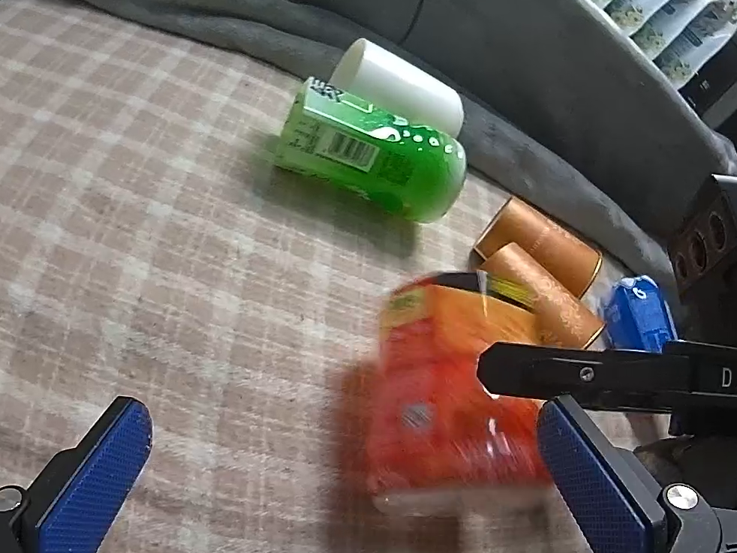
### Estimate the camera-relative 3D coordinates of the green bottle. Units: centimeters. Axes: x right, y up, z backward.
[4.1, 6.1, -28.3]

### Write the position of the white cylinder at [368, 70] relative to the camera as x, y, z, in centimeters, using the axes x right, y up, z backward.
[1.6, 13.7, -30.1]

